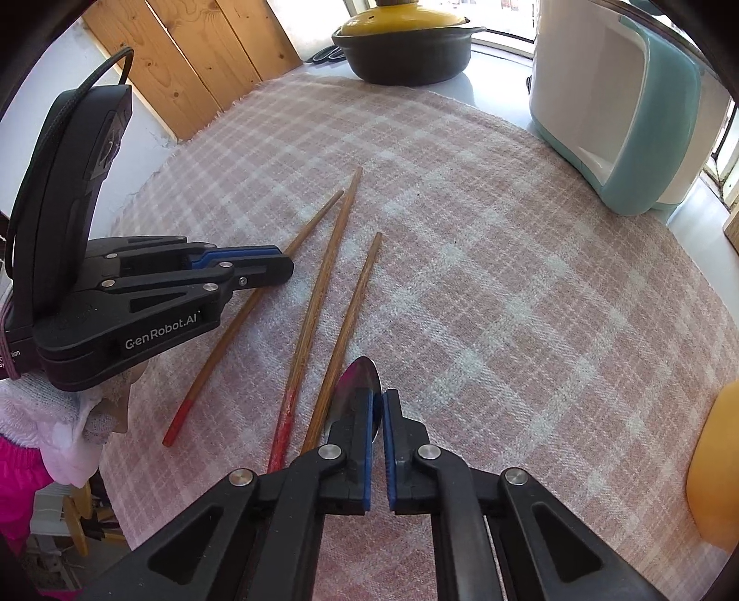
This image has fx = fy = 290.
Distance of the metal spoon @ column 358, row 381 from the lens, in cm? Roughly is fine.
12 centimeters
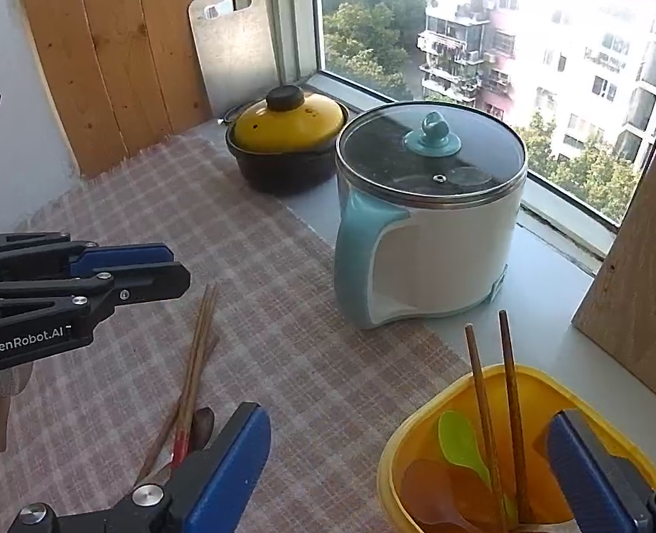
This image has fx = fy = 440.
Distance of the spot at column 89, row 504 from the lens, in cm? Roughly is fine.
31 centimeters
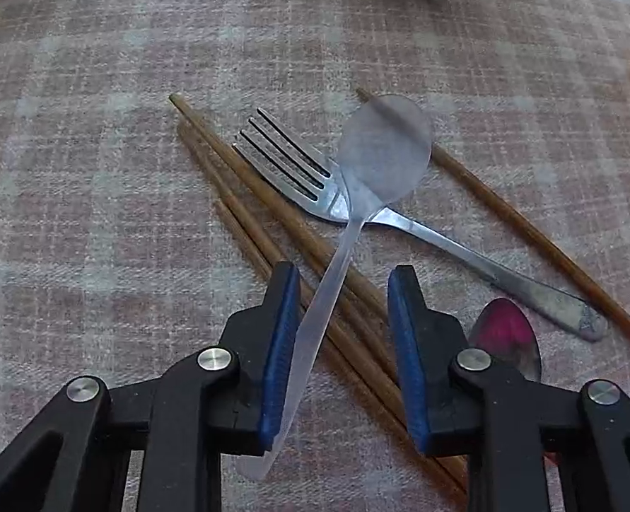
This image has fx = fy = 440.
Distance of the fork @ column 332, row 194 from the lens, in cm? Roughly is fine.
17 centimeters
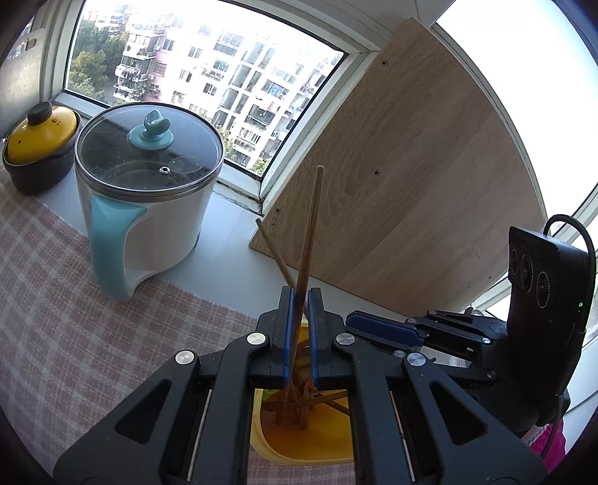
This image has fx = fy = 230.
Distance of the spot at column 430, row 66 from the lens, in cm? Roughly is fine.
19 centimeters
